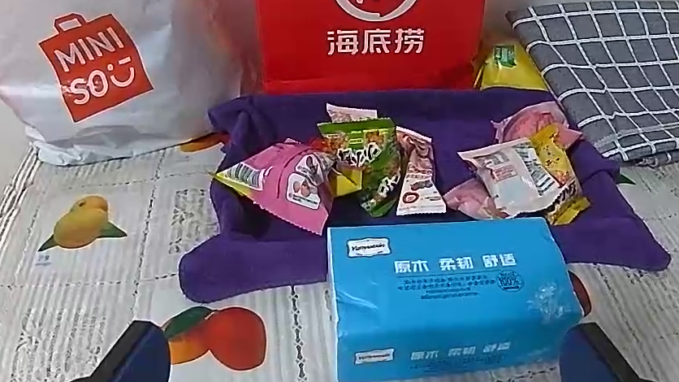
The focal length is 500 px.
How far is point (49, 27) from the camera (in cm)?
36.0
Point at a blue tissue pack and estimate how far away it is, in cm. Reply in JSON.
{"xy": [434, 297], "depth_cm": 28.5}
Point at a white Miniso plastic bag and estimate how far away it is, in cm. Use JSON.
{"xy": [86, 10], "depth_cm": 35.3}
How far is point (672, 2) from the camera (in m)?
0.580
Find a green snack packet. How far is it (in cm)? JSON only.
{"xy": [365, 146], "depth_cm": 40.0}
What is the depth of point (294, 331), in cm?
33.2
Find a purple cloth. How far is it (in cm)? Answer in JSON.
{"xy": [257, 249], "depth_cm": 34.1}
